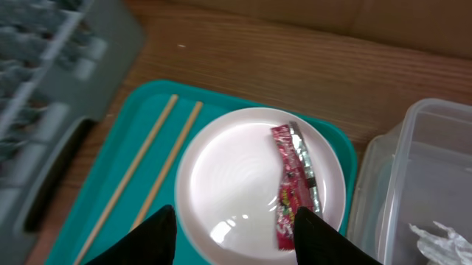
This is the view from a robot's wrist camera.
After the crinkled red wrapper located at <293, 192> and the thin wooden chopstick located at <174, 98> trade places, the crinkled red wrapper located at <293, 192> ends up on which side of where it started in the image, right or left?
left

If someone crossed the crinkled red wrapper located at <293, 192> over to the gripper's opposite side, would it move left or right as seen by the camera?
left

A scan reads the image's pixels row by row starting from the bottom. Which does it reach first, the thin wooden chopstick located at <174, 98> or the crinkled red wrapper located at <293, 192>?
the crinkled red wrapper

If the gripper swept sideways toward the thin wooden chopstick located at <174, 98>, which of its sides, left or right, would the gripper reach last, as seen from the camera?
left

